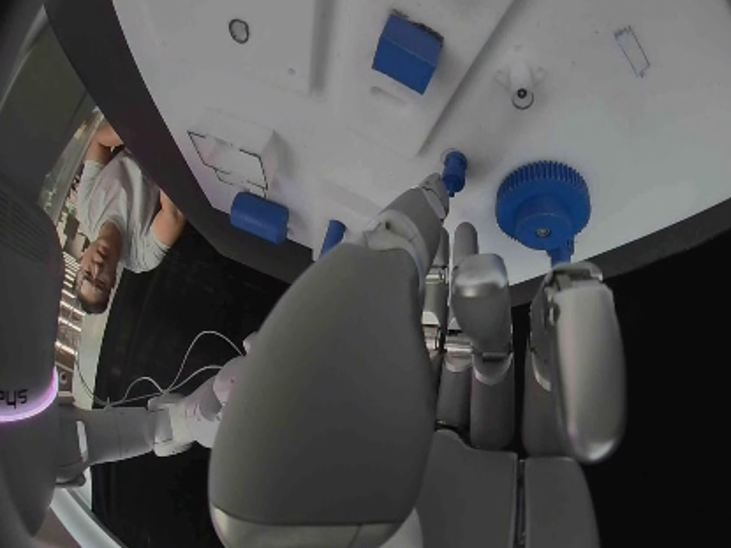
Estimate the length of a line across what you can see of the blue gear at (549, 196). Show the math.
Actual span ≈ 4.5 cm
Edge pixels: (521, 244), (567, 167)
Span in pixels = sqrt((567 - 521)^2 + (244 - 167)^2) = 90 px
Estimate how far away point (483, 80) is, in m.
0.081
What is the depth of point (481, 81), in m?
0.082
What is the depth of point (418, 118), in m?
0.101
